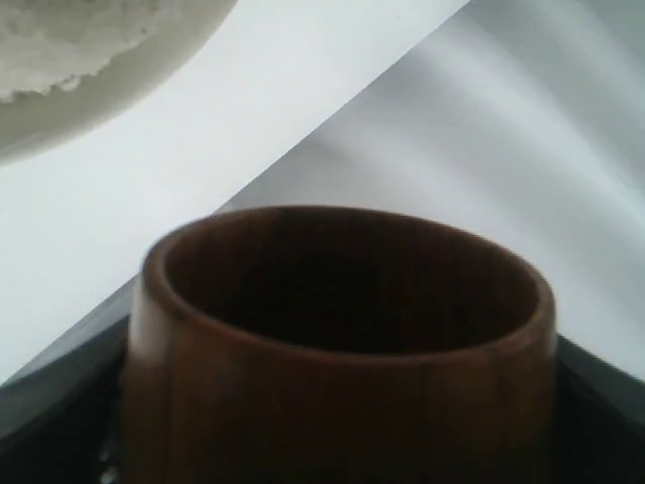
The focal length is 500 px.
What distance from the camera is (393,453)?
6.3 cm

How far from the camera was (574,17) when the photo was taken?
24.67 inches

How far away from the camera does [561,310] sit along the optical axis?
0.563 metres

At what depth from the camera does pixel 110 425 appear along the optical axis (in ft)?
0.290

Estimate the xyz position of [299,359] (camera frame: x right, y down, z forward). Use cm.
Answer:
(-0.3, 1.7, 6.2)

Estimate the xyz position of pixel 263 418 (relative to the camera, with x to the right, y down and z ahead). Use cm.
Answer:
(-0.7, 2.5, 6.4)

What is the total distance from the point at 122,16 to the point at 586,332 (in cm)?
57.5

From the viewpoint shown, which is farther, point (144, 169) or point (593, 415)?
point (144, 169)

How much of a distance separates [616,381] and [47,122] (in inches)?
5.93

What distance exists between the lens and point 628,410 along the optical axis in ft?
0.243

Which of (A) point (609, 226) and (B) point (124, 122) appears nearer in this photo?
(B) point (124, 122)

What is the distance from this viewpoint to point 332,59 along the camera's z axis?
384 mm

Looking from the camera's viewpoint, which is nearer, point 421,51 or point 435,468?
point 435,468

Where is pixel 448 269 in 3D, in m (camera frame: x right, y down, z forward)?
(0.030, 0.011, 0.119)

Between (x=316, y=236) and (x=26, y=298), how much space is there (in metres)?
0.284

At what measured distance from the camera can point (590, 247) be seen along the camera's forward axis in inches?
22.76

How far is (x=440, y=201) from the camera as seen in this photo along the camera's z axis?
0.587m

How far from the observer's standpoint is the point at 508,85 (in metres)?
0.611

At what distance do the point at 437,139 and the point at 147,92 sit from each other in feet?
1.616

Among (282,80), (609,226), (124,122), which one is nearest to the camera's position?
(124,122)

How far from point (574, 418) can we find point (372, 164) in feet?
1.725

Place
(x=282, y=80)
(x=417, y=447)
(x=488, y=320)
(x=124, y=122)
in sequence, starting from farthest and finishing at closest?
(x=282, y=80) → (x=124, y=122) → (x=488, y=320) → (x=417, y=447)

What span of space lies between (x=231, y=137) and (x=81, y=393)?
29.7 cm
